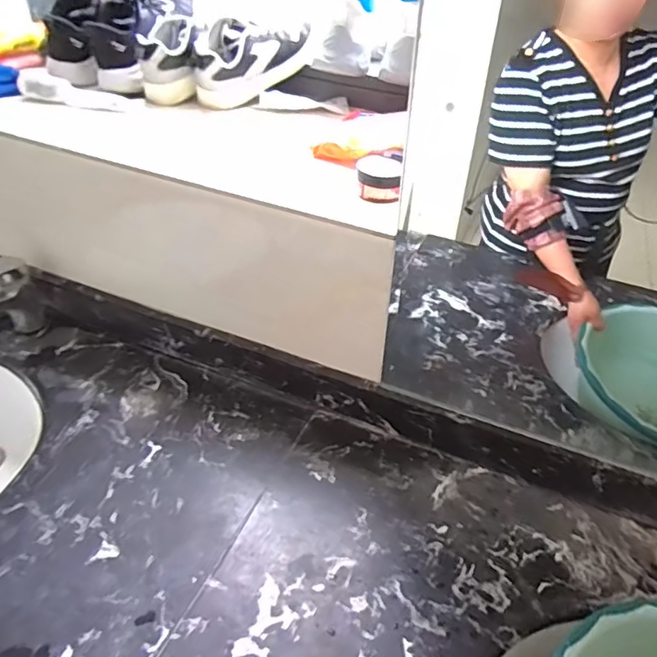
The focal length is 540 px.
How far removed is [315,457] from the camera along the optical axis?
0.813 metres

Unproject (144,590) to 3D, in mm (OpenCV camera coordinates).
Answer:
(-204, 297, 684)

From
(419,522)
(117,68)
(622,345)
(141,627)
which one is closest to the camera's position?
(141,627)

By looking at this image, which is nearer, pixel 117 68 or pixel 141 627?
pixel 141 627

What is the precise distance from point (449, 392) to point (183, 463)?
0.432 meters

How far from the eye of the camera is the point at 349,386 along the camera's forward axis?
82.2 centimetres

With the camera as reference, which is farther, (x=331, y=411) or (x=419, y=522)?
(x=331, y=411)

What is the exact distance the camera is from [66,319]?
3.498ft

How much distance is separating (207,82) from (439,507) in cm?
77.4

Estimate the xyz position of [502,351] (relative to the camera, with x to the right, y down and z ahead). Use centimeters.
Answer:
(33.3, 4.1, 99.5)

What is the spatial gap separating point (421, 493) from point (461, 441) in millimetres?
95

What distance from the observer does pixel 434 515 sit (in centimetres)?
74.4

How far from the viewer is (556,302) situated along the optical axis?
112.0 cm

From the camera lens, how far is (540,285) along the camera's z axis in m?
1.172

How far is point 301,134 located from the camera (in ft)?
3.507

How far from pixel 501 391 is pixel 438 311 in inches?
9.04

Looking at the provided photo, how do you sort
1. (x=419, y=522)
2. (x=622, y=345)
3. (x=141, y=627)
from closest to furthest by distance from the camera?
(x=141, y=627) < (x=419, y=522) < (x=622, y=345)

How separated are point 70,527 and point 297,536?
11.21 inches

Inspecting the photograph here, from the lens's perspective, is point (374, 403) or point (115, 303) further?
point (115, 303)

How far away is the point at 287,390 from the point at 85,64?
0.681m

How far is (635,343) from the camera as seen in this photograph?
3.372 feet

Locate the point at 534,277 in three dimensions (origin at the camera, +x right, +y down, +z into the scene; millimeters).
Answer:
(479, -120, 1189)

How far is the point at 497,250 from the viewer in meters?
1.274
